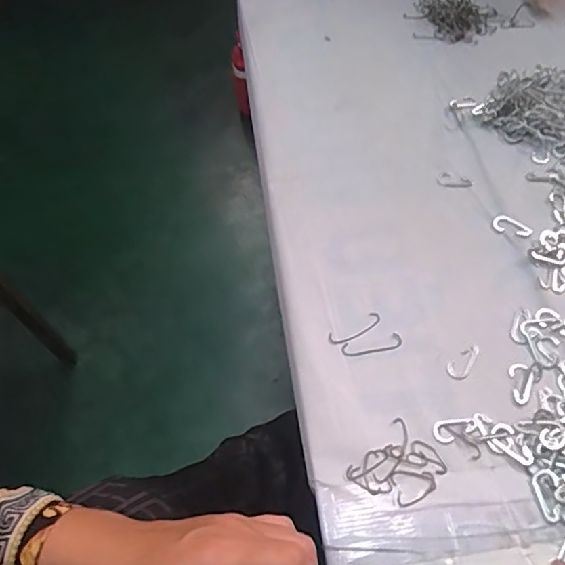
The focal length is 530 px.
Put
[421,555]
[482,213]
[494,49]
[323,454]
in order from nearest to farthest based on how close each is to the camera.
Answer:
[421,555], [323,454], [482,213], [494,49]

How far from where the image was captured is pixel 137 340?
4.761ft

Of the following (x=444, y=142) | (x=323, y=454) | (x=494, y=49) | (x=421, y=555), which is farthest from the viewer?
(x=494, y=49)

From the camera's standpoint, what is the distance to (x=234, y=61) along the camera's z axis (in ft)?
5.655

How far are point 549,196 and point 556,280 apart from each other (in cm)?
10.8

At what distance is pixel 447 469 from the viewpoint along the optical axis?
1.361ft

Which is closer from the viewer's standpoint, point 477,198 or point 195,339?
point 477,198

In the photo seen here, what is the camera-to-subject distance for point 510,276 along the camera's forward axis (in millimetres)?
509

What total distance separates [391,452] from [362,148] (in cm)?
34.9

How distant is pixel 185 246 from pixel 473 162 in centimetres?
117.6

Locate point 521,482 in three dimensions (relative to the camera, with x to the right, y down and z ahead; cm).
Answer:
(18.3, 15.3, 40.7)

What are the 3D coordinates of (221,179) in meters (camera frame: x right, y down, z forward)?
(-0.198, -0.337, 1.733)

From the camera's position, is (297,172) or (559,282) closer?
(559,282)

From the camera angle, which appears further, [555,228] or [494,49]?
[494,49]

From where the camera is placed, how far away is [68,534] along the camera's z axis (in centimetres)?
30.1

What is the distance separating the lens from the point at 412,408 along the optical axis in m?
0.443

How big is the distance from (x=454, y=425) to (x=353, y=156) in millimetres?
322

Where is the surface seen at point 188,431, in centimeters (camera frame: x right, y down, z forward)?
(-23.0, 36.4, 130.1)

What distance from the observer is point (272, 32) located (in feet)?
2.406

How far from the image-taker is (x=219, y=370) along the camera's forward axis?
137.5 cm

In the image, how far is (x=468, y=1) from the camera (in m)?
0.738

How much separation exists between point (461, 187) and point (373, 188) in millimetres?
94

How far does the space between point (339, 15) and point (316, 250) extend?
0.416 meters
